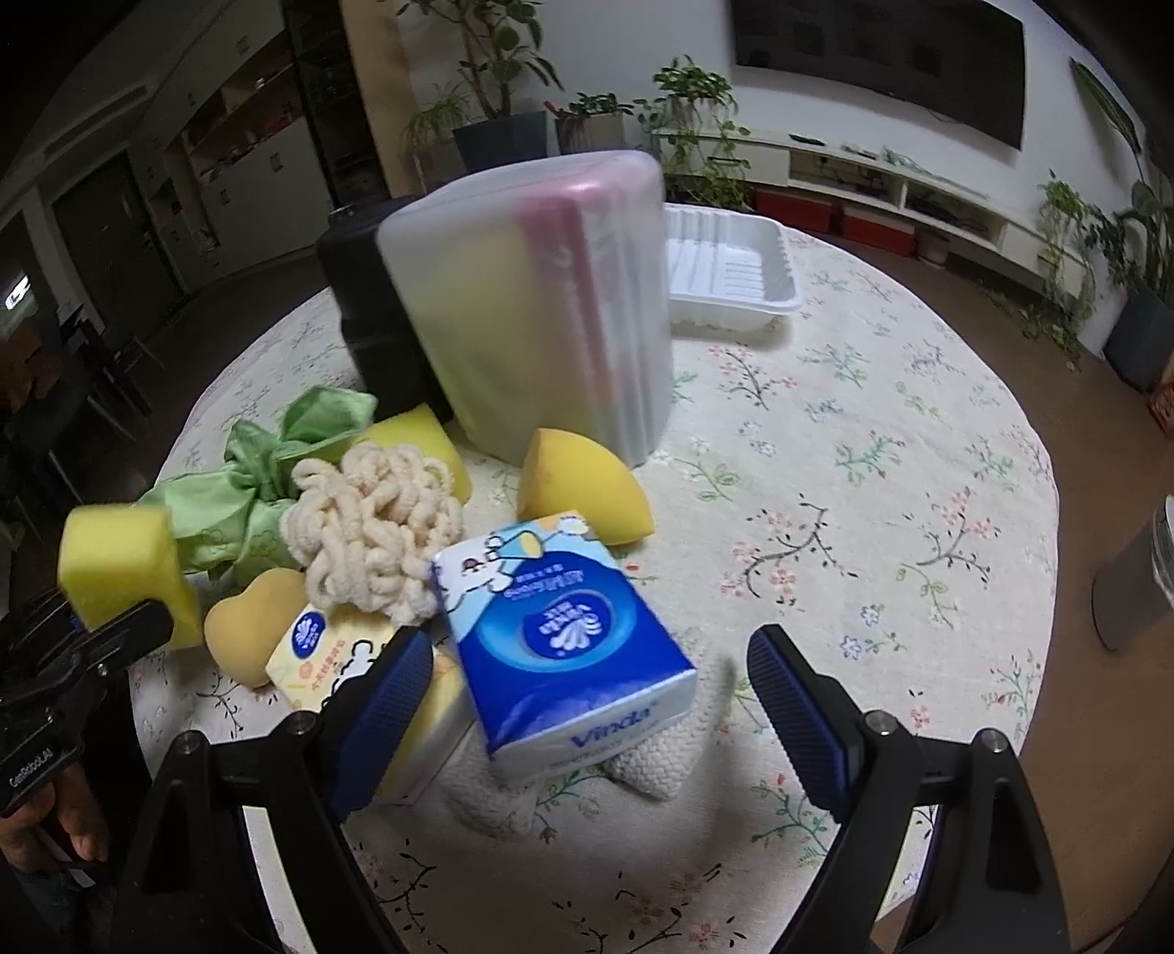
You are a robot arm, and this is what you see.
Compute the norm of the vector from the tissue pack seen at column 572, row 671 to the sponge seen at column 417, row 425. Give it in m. 0.144 m
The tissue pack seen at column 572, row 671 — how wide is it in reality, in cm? 4.6 cm
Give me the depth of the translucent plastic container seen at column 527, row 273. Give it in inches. 5.0 in
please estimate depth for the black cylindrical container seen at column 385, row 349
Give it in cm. 19.7 cm
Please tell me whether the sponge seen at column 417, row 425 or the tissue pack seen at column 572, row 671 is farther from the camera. the sponge
